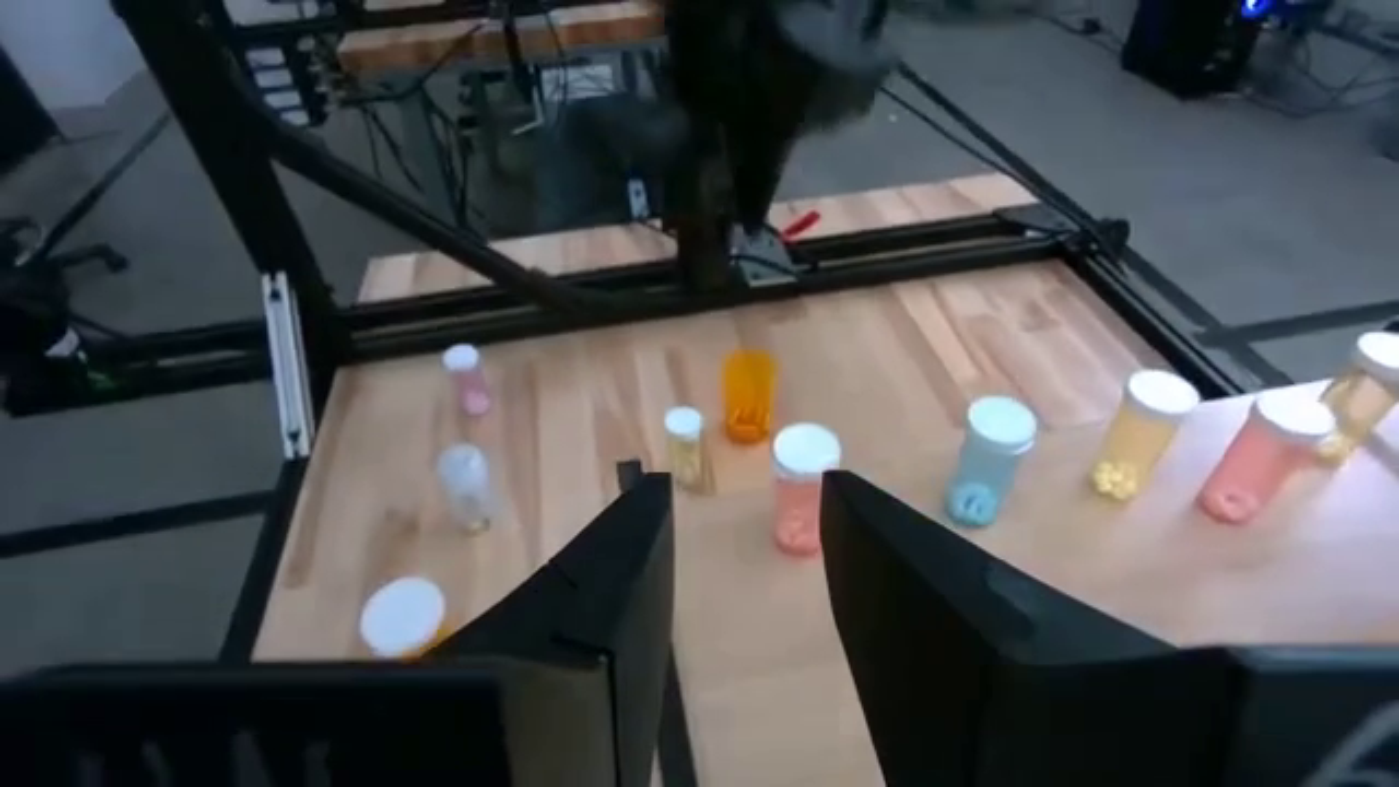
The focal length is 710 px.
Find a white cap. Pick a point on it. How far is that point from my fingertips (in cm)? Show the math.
Where the fingertips would meet: at (764, 509), depth ≈ 10.9 cm
White cap: at (405, 611), depth ≈ 39.7 cm
Ahead = object depth - fingertip depth = 39.7 - 10.9 = 28.8 cm
Right of the fingertips ≈ -17.3 cm
Down from the fingertips ≈ 10.6 cm
Distance = √(ahead² + right² + down²) = √(28.8² + (-17.3)² + 10.6²) = 35.2 cm
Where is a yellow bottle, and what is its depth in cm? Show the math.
Location: (1159, 394)
Edges: (1114, 418), (1163, 450)
Size in pixels = √((1163 - 1114)² + (450 - 418)²) = 59 px
Real size ≈ 2.4 cm
Distance from the camera = focal length · real size / size in pixels = 710 · 2.4 / 59 = 28.9 cm
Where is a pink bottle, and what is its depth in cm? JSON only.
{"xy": [1290, 425], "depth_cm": 27.7}
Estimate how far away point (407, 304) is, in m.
0.693
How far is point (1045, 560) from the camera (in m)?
0.308
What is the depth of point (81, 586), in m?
1.534
